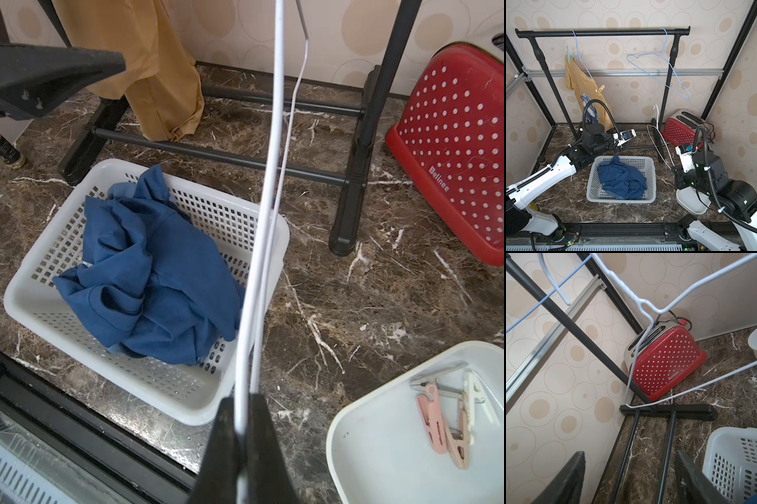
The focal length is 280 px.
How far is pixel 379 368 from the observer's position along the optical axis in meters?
0.400

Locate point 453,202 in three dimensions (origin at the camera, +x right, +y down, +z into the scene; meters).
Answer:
(0.305, -0.070, 0.436)

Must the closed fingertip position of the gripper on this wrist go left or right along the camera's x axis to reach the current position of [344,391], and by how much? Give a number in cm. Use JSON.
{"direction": "right", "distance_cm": 12.9}

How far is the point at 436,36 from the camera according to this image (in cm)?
51.9

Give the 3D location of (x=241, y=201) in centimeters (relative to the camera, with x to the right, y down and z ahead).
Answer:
(-1.5, -6.7, 40.5)

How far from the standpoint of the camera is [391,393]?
380mm

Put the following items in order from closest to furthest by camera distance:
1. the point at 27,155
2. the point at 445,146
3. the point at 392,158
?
1. the point at 445,146
2. the point at 392,158
3. the point at 27,155

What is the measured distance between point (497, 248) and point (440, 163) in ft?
0.448

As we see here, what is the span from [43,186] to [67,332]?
386 millimetres

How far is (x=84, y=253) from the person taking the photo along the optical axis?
16.31 inches

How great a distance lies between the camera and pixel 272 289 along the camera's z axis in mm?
348

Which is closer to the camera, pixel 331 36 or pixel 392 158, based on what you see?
pixel 392 158

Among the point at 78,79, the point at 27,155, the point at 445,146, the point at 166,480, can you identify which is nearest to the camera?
the point at 78,79

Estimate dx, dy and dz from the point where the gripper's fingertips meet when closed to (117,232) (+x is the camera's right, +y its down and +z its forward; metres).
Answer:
(-0.159, -0.072, 0.236)

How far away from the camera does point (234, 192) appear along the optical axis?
54.0 centimetres

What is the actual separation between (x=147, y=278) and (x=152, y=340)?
0.240 feet

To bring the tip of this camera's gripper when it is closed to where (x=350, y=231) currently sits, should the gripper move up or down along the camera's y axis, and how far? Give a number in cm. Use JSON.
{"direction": "up", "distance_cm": 8.0}

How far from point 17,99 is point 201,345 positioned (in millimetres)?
299

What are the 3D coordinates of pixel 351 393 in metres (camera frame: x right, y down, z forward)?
(0.135, 0.180, 0.390)

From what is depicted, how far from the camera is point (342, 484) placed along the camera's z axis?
30.4 centimetres

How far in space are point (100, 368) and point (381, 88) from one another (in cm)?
51.3

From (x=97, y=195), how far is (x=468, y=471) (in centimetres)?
62.8

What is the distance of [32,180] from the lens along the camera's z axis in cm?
60.8

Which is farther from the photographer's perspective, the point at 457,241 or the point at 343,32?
the point at 343,32

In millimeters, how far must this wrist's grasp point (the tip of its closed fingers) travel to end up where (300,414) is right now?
337

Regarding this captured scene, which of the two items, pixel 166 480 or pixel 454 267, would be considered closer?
pixel 166 480

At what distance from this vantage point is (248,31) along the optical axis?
633mm
